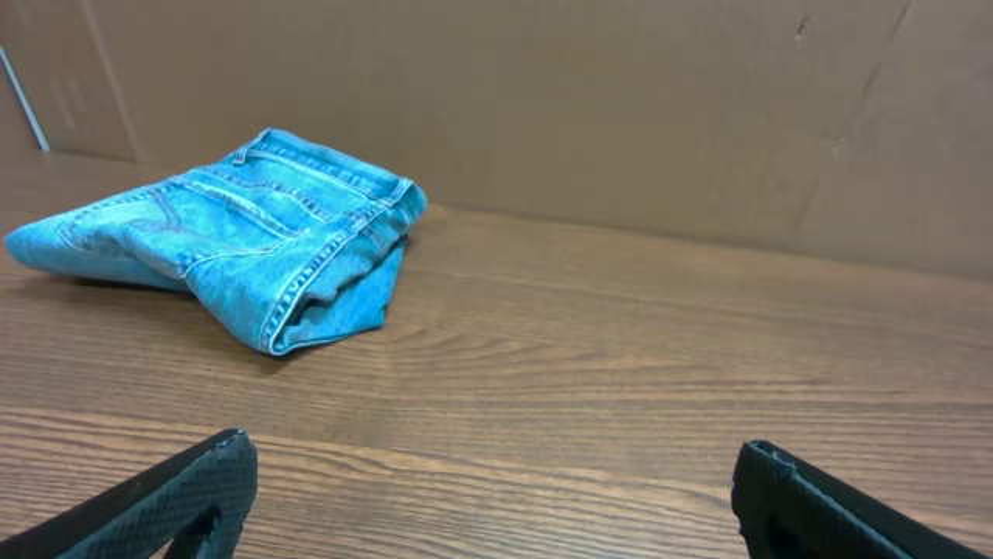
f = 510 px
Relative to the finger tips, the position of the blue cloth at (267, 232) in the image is higher.
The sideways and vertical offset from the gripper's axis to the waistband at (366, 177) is 124 millimeters left and 50 millimeters down.
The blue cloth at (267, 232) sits 399 millimeters from the camera.
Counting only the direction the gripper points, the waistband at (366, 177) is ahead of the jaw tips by 396 millimeters.
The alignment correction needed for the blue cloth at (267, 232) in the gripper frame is 183 millimeters left and 69 millimeters down.
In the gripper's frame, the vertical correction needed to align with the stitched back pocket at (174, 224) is 52 millimeters down.
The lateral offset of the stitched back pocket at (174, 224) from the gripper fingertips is 237 millimeters left.
